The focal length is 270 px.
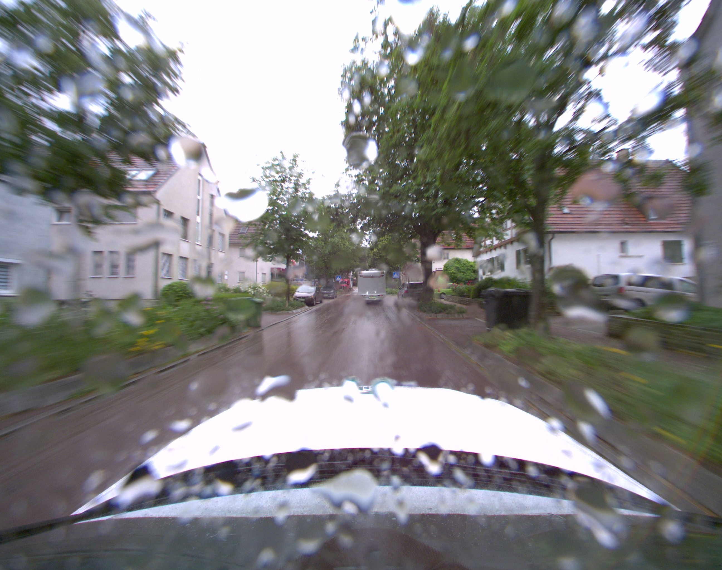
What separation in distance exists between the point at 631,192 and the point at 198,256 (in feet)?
77.6

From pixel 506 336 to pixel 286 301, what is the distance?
12.7 meters

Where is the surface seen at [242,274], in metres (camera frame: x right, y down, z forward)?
(-13.67, -0.96, 29.89)

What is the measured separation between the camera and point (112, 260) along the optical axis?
646 inches

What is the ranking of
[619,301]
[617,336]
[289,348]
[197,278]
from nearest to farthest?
[289,348], [617,336], [619,301], [197,278]

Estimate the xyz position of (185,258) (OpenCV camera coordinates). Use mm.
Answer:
(-12867, -1705, 19193)

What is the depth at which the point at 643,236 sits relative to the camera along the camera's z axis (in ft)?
51.5

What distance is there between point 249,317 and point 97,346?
18.4ft

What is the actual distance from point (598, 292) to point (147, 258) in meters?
24.5

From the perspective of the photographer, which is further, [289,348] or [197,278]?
[197,278]

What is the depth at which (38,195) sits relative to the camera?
5.58 m

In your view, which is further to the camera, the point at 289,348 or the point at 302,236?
the point at 302,236

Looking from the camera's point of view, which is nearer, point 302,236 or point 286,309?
point 286,309

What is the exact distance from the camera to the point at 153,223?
16.3m

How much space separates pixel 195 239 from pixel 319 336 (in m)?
17.1

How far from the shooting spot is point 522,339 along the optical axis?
16.8ft

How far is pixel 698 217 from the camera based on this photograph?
824cm

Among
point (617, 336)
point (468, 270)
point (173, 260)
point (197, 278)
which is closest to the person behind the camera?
point (617, 336)

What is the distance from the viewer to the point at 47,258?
10.6 metres

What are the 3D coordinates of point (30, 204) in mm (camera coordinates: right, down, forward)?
(-12551, -2904, 10100)

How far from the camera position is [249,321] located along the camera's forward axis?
10.1 meters

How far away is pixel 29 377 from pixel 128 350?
1.38m

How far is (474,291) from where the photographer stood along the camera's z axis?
17608 millimetres
